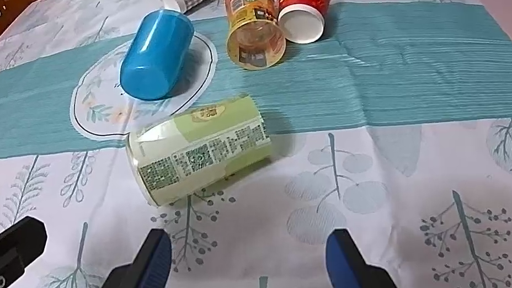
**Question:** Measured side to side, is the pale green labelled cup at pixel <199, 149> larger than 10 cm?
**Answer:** no

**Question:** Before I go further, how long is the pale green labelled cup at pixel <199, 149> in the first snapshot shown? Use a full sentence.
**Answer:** Measured along its longest side, the pale green labelled cup at pixel <199, 149> in the first snapshot shown is about 10.5 cm.

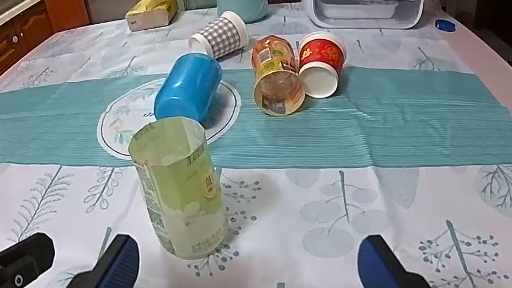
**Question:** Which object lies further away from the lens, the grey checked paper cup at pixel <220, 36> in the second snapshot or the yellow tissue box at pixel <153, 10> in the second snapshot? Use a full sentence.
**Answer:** Comparing the yellow tissue box at pixel <153, 10> in the second snapshot and the grey checked paper cup at pixel <220, 36> in the second snapshot, the more distant object is the yellow tissue box.

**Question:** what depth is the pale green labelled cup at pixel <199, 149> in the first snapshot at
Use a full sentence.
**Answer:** The pale green labelled cup at pixel <199, 149> in the first snapshot is at a depth of 24.6 cm.

